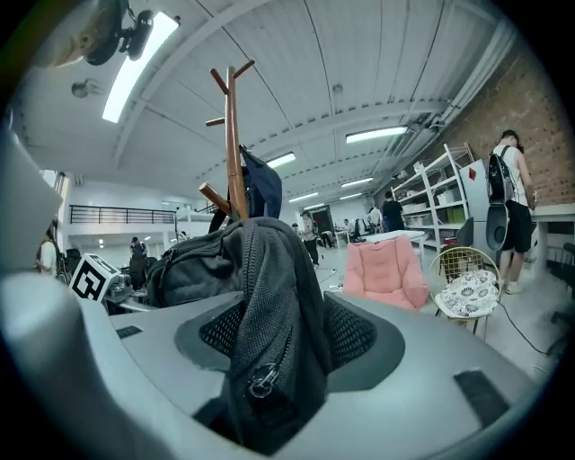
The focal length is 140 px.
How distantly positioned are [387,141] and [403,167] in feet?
5.59

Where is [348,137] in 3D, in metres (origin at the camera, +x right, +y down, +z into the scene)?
(1.071, -1.633, 2.043)

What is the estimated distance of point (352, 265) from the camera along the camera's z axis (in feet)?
4.10

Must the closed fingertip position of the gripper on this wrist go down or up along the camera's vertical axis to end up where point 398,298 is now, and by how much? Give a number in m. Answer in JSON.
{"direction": "down", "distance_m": 0.501}

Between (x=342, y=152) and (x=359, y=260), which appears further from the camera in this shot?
(x=342, y=152)

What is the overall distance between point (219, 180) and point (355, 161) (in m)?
4.02

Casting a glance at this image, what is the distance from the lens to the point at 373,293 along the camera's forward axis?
3.469 ft

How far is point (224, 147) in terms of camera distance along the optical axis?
2231 millimetres

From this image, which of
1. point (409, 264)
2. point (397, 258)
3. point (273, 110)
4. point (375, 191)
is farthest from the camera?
point (375, 191)

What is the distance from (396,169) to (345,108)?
386.1 centimetres

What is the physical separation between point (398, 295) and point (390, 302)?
0.12 meters

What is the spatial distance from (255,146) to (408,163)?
15.372ft

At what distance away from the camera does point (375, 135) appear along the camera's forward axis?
194.6cm

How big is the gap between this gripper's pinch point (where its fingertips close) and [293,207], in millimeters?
5728

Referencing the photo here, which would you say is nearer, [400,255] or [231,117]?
[231,117]

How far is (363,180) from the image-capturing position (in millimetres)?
4735

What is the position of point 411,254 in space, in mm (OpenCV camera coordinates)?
(1128, 242, 984)

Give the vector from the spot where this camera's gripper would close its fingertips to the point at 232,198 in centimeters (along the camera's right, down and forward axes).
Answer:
(-11.0, -11.7, 16.3)

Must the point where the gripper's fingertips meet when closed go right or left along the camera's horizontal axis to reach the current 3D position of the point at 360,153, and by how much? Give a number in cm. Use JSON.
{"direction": "right", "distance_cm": 204.5}

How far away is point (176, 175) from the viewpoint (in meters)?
2.57

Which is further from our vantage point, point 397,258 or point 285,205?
point 285,205

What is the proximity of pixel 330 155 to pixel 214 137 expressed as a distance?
2792 mm

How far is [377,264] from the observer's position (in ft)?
3.88

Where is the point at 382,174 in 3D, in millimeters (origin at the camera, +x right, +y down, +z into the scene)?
(3749, -2138, 4574)

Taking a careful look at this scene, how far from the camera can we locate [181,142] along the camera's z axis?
5.673 ft

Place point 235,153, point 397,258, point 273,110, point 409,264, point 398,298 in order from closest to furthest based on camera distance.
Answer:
point 235,153 < point 398,298 < point 409,264 < point 397,258 < point 273,110

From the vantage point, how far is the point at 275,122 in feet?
6.29
